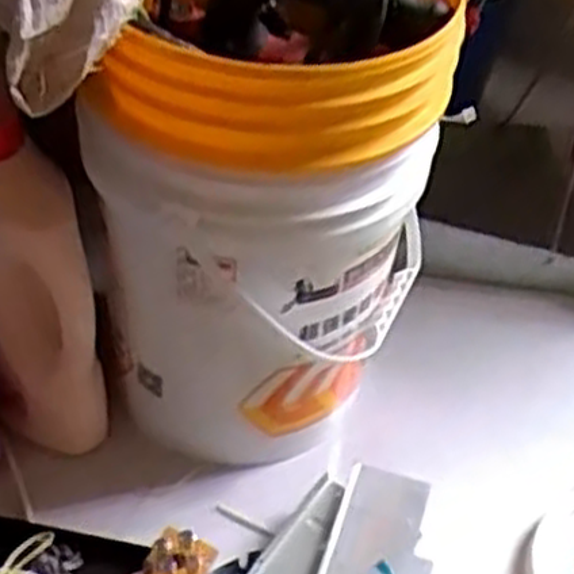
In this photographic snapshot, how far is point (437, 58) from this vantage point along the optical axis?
757mm

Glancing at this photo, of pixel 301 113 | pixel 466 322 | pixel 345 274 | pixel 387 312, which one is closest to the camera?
pixel 301 113

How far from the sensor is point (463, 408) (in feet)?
3.414

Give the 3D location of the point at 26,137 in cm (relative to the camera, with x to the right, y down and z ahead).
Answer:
(-22.6, -12.9, 88.3)

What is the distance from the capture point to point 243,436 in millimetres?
986

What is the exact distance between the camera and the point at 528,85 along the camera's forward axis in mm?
1356

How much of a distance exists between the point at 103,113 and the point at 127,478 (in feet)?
1.415

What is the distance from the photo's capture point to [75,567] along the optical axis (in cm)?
87.9

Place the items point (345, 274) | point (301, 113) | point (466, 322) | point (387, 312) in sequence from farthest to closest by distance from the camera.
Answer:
point (466, 322) > point (387, 312) > point (345, 274) > point (301, 113)

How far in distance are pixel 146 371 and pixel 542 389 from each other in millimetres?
420

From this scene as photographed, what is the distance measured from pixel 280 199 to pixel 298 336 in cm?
17.2

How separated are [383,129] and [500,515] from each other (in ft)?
1.374

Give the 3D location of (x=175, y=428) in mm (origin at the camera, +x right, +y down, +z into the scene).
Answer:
(-108, 137, 988)

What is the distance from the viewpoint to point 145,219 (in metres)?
0.807

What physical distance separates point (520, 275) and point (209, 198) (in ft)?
1.838

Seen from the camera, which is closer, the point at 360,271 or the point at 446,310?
the point at 360,271

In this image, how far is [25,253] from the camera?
34.40 inches

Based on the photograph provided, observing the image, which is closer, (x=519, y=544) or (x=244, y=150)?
(x=244, y=150)

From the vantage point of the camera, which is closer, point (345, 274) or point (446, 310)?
point (345, 274)

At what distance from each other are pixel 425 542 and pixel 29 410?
0.393 metres

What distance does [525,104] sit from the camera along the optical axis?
4.470ft

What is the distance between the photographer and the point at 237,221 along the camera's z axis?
2.557 feet

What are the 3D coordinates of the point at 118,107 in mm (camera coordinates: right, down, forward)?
(-120, -128, 728)
